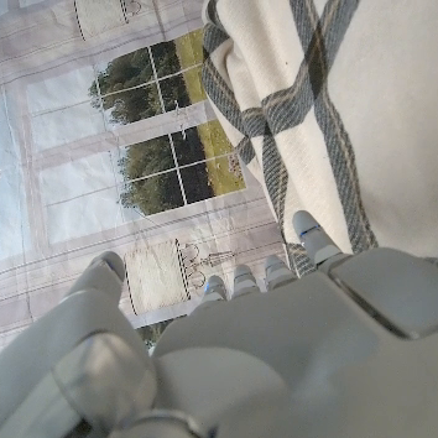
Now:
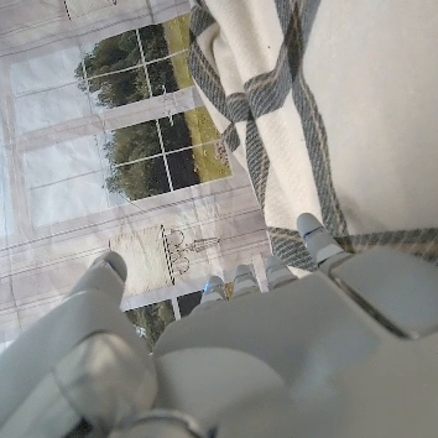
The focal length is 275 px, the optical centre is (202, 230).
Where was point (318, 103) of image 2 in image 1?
[344, 121]
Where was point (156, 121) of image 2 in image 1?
[169, 136]
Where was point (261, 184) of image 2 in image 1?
[280, 200]
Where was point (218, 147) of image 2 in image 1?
[231, 160]
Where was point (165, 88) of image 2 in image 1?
[177, 103]
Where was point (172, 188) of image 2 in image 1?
[186, 202]
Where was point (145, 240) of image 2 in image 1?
[160, 255]
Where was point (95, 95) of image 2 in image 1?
[109, 112]
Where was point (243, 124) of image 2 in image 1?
[259, 139]
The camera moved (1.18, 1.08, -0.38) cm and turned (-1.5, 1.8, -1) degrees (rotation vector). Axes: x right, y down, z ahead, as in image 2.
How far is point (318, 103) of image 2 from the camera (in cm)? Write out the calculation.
Match in image 1: (344, 121)
Lens distortion: small, but non-square pixels can throw off triangulation
Depth: about 20.1 cm
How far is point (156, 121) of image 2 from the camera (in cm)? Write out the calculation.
Match in image 1: (169, 136)
Lens distortion: small, but non-square pixels can throw off triangulation
Depth: about 57.1 cm
